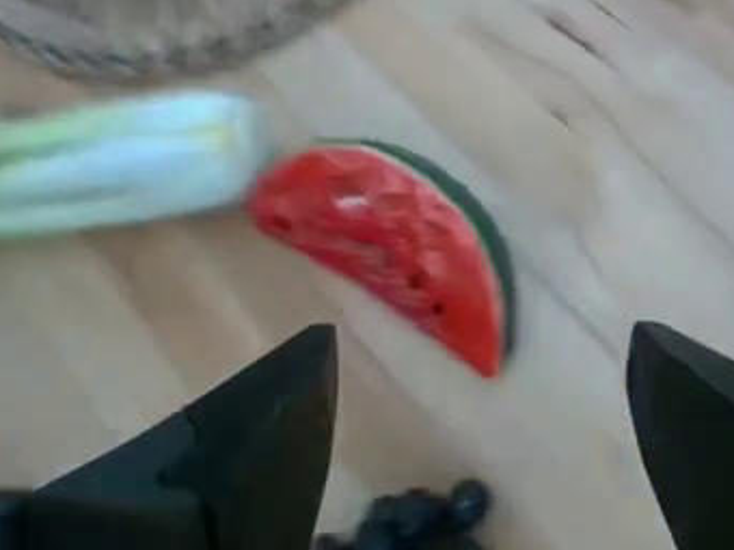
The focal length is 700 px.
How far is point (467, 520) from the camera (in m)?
0.27
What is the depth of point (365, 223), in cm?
31.2
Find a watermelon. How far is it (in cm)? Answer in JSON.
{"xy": [393, 253], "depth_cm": 30.9}
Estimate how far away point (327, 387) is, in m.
0.10
